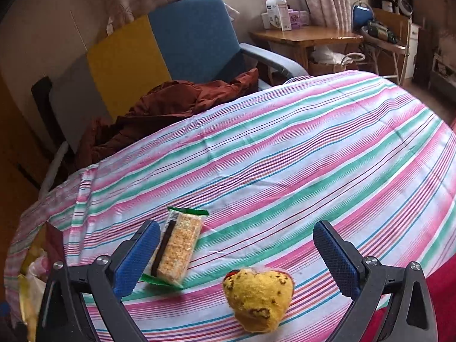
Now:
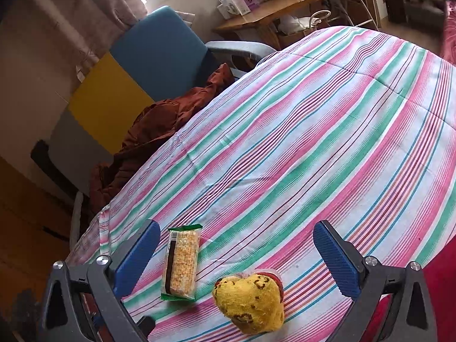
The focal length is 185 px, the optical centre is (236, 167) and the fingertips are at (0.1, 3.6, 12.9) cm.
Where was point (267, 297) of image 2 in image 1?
[286, 293]
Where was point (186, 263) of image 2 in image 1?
[183, 248]
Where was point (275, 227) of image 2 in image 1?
[286, 233]
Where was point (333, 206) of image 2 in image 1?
[342, 226]
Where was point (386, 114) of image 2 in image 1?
[396, 163]
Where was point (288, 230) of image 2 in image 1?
[298, 238]
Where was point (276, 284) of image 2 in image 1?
[291, 283]
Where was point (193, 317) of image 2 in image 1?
[173, 307]
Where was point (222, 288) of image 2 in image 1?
[243, 279]
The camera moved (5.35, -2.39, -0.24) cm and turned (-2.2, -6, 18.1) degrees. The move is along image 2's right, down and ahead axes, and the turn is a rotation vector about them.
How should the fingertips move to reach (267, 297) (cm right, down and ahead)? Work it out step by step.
In image 1: (286, 293)
Lens distortion: too large to triangulate
Depth: about 11.1 cm
Right of the camera: about 2.3 cm
Down from the camera: about 9.7 cm
From the fingertips = (right, down, depth) - fingertips = (2.3, 9.7, 11.1) - (0.1, 3.6, 12.9) = (2.2, 6.1, -1.8) cm
Is that point where the fingertips would close? no
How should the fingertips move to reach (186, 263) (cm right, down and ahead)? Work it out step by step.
In image 1: (183, 248)
Lens distortion: too large to triangulate
Depth: about 20.4 cm
Right of the camera: about -6.3 cm
Down from the camera: about 12.2 cm
From the fingertips = (right, down, depth) - fingertips = (-6.3, 12.2, 20.4) - (0.1, 3.6, 12.9) = (-6.4, 8.6, 7.5) cm
Is that point where the fingertips would close? no
